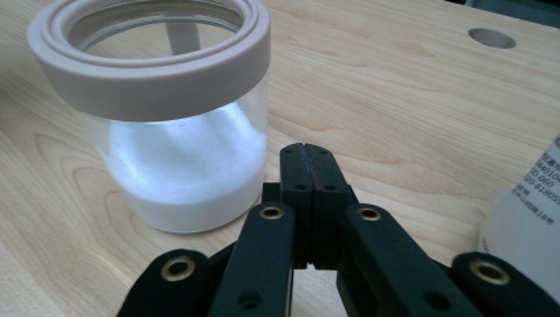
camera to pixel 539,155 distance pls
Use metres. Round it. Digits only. 0.20
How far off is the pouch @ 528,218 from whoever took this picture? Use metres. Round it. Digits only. 0.10
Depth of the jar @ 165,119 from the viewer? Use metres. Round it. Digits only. 0.09
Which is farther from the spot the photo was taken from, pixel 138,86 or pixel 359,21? pixel 359,21
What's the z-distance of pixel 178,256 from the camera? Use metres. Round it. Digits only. 0.06
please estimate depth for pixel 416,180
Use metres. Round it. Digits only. 0.18
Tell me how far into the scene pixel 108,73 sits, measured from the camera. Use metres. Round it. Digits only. 0.08
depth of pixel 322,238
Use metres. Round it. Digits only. 0.08
